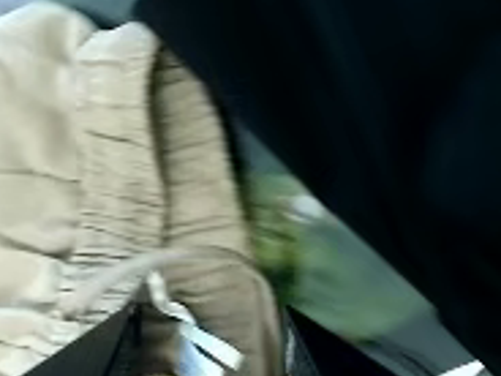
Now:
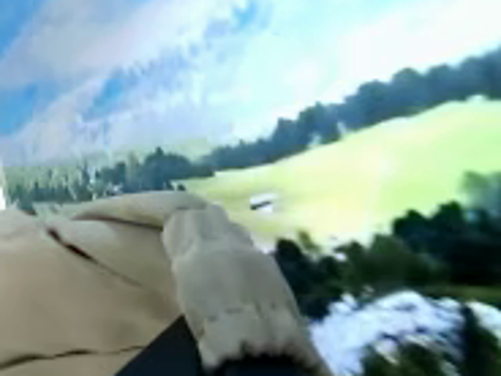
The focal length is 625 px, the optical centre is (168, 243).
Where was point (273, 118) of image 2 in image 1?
out of view
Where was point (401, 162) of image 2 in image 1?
out of view
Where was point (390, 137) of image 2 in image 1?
out of view
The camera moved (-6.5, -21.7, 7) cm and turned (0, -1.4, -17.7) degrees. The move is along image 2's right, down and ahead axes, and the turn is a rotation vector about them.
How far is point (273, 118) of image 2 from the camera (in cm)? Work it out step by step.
In image 1: out of view, so can't triangulate
Estimated depth ≈ 27.0 cm
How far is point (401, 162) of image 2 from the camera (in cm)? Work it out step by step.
In image 1: out of view, so can't triangulate
Estimated depth ≈ 24.3 cm
